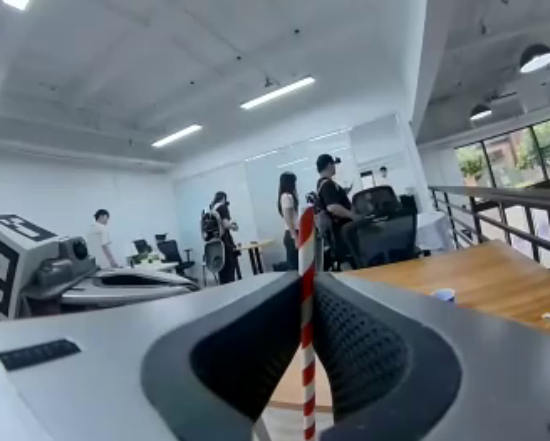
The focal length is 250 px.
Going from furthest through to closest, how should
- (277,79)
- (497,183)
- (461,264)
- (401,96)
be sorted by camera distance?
(497,183) > (277,79) > (401,96) > (461,264)

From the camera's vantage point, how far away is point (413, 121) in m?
3.427

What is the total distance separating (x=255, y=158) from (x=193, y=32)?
2.521m

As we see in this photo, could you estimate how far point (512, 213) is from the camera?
5.145 metres

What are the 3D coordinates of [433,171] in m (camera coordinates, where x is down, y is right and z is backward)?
(-1.016, 3.738, -5.213)

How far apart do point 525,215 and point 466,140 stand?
9.340ft

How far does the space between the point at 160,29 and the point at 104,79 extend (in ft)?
5.199

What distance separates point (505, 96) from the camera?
11.801 feet

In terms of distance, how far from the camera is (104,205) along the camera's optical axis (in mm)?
4814

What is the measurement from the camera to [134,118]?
482.7 centimetres

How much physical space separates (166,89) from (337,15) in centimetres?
323.8

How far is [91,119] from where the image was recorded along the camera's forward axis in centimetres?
425.2

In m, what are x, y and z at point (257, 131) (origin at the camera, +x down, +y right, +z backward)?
(-1.697, -0.374, -4.722)

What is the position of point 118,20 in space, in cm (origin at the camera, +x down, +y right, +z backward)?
(-228.9, -207.1, -232.0)

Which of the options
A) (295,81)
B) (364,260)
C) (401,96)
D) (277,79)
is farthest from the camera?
(277,79)

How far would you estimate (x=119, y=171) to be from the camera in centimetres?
510.4

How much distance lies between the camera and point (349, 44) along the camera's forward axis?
3299mm

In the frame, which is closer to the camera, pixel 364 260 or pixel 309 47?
pixel 364 260

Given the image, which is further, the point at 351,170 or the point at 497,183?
the point at 497,183

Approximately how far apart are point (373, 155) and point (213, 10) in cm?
321.1

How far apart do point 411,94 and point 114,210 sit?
5.727 metres

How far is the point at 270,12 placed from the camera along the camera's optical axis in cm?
255.7

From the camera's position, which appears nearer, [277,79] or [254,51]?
[254,51]
